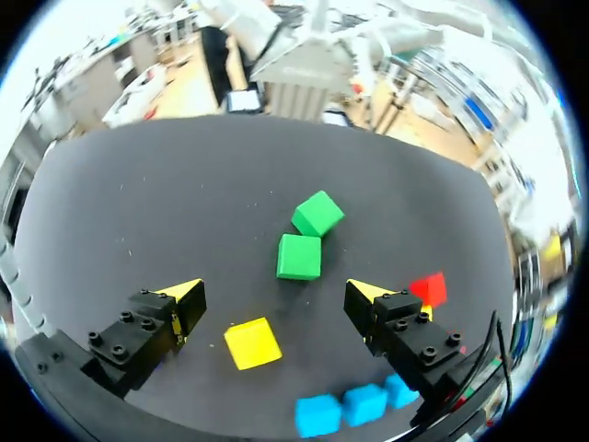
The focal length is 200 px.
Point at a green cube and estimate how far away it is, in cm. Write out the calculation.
Location: (317, 214)
Edge pixels: (303, 201), (328, 229)
Apparent size = √((328 - 303)² + (229 - 201)²) = 38 px
Actual size ≈ 3.0 cm
Depth = focal length · actual size / apparent size = 200 · 3.0 / 38 = 15.8 cm
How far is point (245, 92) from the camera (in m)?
0.93
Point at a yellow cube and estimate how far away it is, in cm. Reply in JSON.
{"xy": [252, 344], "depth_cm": 10.7}
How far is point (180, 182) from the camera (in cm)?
18.5
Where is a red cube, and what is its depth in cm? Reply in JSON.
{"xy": [430, 289], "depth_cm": 13.9}
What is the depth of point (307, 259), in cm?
13.9
